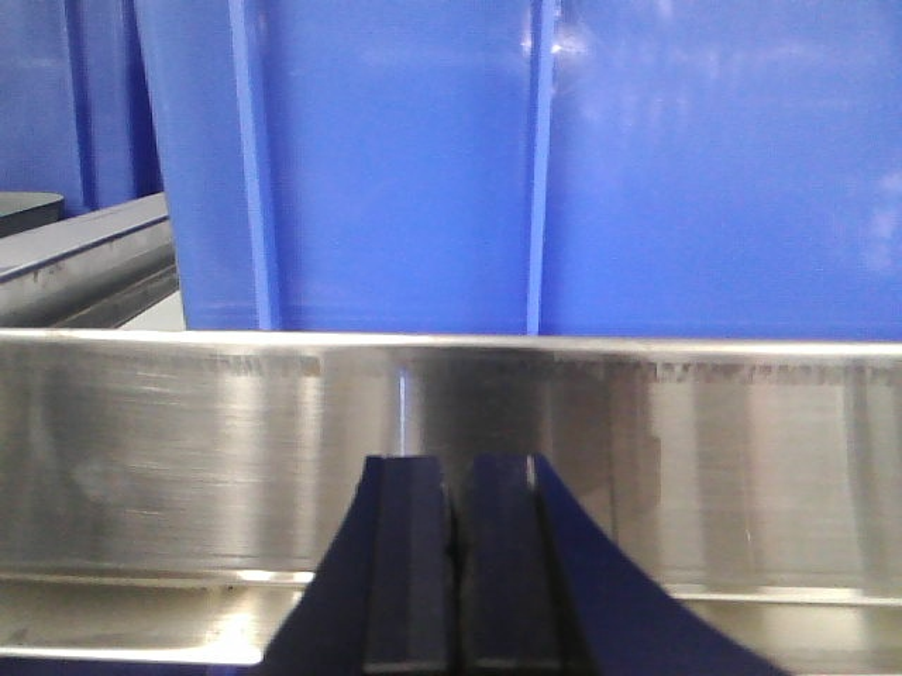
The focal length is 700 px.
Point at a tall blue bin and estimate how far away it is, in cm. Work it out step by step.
Position in the image: (346, 140)
Opposite edges: (164, 166), (527, 166)
Apparent size = 527 − 164 = 363 px
True size ≈ 10.4 cm
Distance from the camera = focal length × true size ÷ apparent size = 700 × 10.4 ÷ 363 = 20.1 cm
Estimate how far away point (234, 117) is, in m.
0.188
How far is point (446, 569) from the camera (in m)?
0.082
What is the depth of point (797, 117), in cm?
18.1
